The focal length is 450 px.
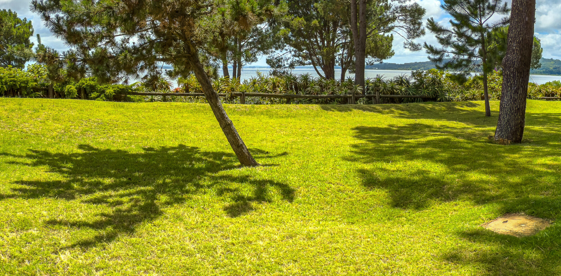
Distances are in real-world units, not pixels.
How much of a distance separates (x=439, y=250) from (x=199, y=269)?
7.24 ft

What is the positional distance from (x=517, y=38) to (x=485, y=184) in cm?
474

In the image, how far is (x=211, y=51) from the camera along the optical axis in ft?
24.2

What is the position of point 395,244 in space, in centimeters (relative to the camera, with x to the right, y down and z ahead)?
(115, 106, 446)

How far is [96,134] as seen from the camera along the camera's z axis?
10.0 meters

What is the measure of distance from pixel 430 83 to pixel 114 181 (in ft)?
48.0

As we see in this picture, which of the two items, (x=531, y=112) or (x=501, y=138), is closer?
(x=501, y=138)

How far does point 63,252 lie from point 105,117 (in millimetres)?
7166

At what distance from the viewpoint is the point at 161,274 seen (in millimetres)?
4209

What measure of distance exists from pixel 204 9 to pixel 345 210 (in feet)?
11.7

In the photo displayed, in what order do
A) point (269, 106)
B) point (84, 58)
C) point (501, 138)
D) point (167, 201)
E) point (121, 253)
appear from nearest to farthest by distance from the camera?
1. point (121, 253)
2. point (167, 201)
3. point (84, 58)
4. point (501, 138)
5. point (269, 106)

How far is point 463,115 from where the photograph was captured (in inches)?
598

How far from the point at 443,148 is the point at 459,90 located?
38.6ft

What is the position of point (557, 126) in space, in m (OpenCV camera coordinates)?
(7.91, -0.29, 11.94)

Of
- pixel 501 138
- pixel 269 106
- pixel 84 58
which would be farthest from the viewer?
pixel 269 106

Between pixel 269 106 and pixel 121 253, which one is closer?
pixel 121 253

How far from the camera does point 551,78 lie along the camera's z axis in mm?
47350

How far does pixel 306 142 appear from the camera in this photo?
9827 millimetres

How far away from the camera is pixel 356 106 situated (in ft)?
52.5

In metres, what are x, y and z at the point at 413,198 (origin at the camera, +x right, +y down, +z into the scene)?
(1.77, 0.80, 5.86)

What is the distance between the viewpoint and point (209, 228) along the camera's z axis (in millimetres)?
5244

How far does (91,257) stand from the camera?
4580 mm

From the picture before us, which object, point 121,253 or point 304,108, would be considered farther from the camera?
point 304,108
